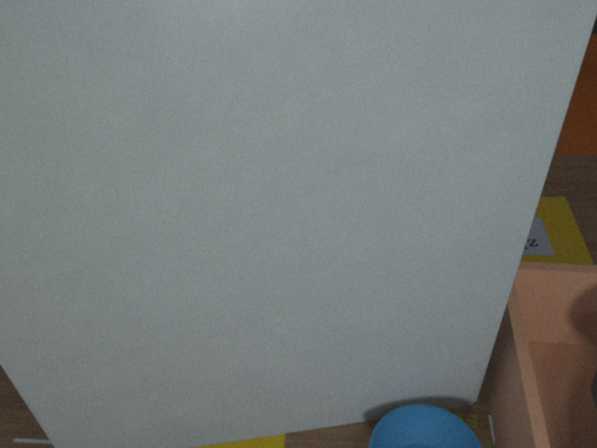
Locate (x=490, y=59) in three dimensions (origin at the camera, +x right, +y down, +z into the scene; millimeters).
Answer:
(114, -97, 340)

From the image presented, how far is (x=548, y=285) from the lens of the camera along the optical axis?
1.968 ft

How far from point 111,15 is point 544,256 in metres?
0.653

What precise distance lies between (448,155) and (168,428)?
0.374 metres

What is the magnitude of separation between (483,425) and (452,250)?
24.8cm

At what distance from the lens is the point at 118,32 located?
0.987ft

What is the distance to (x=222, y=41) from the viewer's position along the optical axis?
0.311 m

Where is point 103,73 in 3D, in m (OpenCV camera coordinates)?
(-0.106, -0.082, 0.315)

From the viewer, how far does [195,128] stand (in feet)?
1.130

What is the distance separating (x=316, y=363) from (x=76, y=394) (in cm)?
21.1

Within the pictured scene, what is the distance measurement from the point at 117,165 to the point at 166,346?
183 mm

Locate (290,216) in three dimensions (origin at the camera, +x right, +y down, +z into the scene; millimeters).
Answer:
(-6, -5, 400)

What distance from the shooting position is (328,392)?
0.554 meters

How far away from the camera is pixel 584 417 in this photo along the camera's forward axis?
0.590 m

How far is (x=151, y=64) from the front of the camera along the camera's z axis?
0.315 meters

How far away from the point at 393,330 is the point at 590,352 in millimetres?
292

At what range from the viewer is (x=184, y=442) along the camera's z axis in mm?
578

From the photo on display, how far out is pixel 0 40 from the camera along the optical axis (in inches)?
11.65
